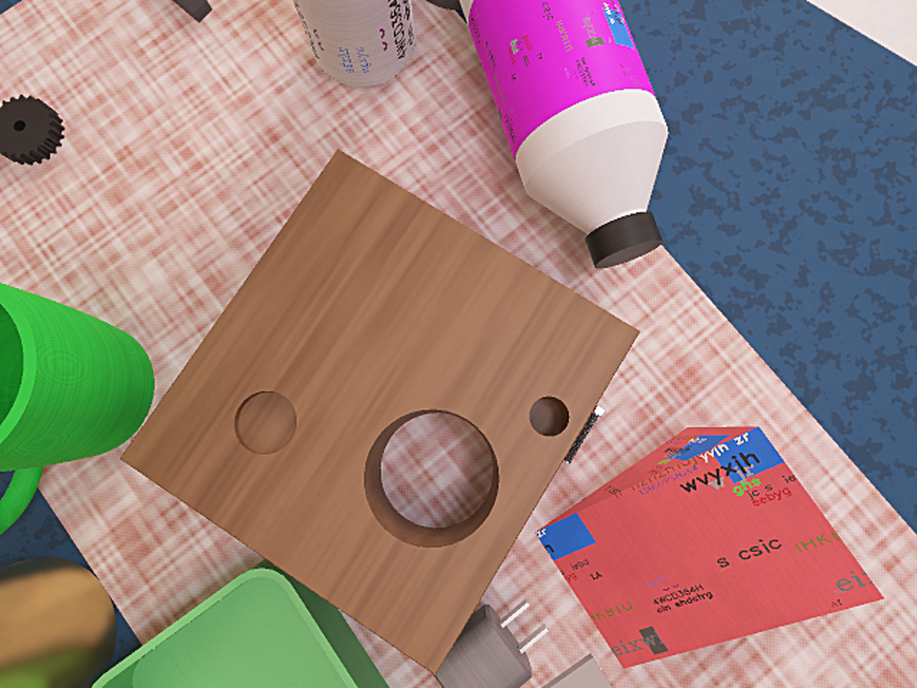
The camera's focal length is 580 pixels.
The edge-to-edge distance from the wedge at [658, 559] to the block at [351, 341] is 0.5in.
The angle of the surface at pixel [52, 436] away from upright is 1 degree.
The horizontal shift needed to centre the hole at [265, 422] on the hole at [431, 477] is 2.7in.
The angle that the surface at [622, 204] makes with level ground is 34 degrees.
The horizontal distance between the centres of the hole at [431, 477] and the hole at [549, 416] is 2.0in.
